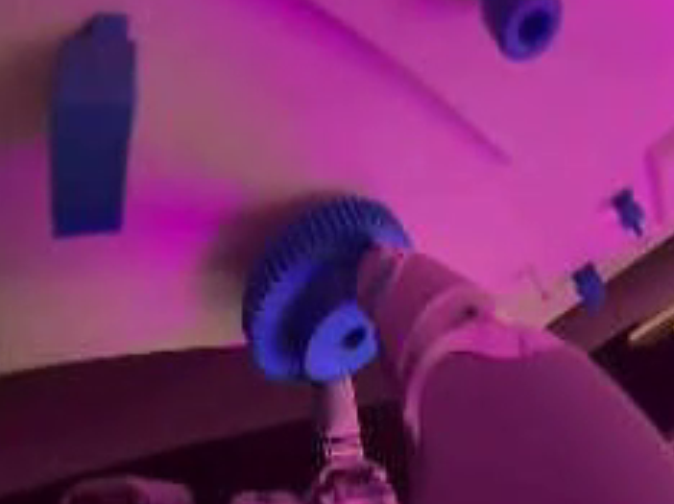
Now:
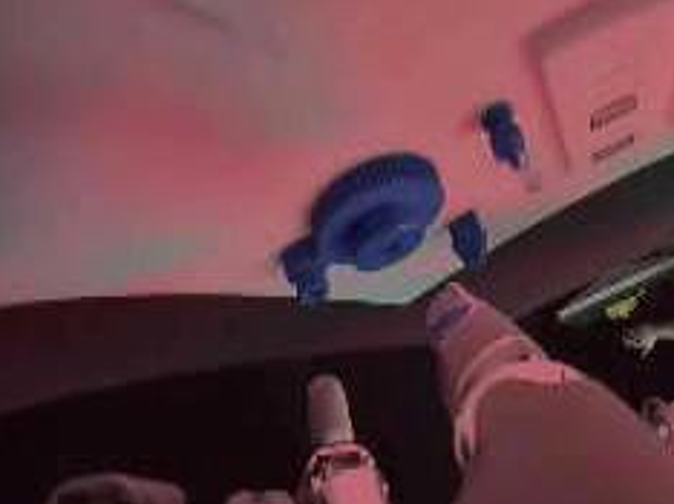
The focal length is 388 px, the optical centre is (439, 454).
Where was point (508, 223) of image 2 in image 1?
[617, 267]
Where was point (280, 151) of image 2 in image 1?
[491, 236]
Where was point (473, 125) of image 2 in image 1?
[606, 206]
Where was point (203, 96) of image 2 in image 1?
[465, 203]
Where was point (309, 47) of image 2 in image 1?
[532, 174]
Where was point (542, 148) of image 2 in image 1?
[650, 213]
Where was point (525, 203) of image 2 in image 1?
[629, 251]
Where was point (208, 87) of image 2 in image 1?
[470, 198]
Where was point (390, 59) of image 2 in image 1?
[571, 175]
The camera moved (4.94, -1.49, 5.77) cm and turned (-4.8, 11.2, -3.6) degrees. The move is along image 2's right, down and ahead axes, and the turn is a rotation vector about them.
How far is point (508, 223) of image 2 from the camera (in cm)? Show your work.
In image 1: (617, 267)
Lens distortion: too large to triangulate
Depth ≈ 24.9 cm
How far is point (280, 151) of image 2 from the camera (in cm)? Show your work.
In image 1: (491, 236)
Lens distortion: too large to triangulate
Depth ≈ 10.6 cm
